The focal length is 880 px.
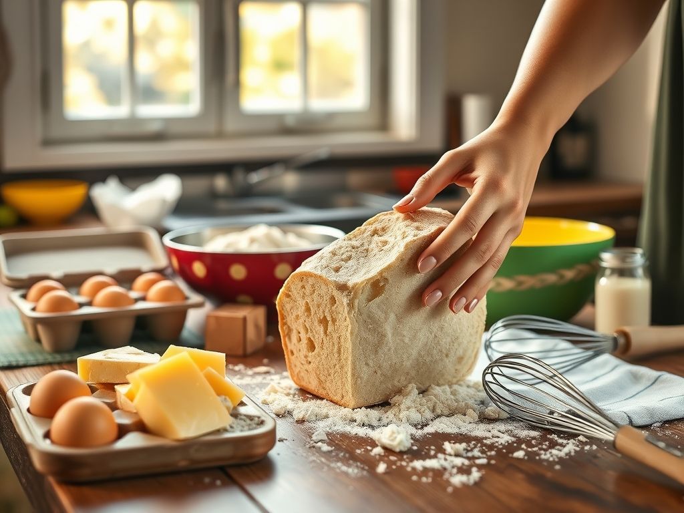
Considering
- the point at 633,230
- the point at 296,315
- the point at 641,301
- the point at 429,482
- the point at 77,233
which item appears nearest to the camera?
the point at 429,482

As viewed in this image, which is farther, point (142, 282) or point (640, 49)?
point (640, 49)

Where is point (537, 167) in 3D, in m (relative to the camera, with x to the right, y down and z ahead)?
(0.26, -0.12, 1.16)

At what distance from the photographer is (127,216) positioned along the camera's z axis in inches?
95.8

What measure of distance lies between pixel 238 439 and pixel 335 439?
0.13m

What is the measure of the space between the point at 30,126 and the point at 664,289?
6.74ft

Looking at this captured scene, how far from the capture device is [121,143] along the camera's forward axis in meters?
2.98

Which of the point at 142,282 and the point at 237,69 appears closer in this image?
the point at 142,282

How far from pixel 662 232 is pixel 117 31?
2.08 m

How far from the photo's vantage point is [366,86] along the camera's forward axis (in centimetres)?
330

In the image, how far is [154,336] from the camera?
4.24ft

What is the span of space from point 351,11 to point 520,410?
8.25 feet

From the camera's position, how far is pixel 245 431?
2.74ft

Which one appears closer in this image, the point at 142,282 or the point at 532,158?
the point at 532,158

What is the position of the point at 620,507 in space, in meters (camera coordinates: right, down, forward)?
(0.24, 0.22, 0.76)

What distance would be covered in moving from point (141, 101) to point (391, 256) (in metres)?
2.22

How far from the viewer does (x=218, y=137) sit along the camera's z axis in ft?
10.2

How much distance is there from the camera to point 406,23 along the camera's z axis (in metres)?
3.16

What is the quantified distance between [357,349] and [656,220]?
2.21ft

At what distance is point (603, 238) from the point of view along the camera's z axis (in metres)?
1.41

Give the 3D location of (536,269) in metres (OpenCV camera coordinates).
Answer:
(0.29, 0.02, 1.33)

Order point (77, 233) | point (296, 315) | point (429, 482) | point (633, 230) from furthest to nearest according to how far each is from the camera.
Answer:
point (633, 230)
point (77, 233)
point (296, 315)
point (429, 482)

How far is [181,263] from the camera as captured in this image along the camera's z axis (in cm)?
144
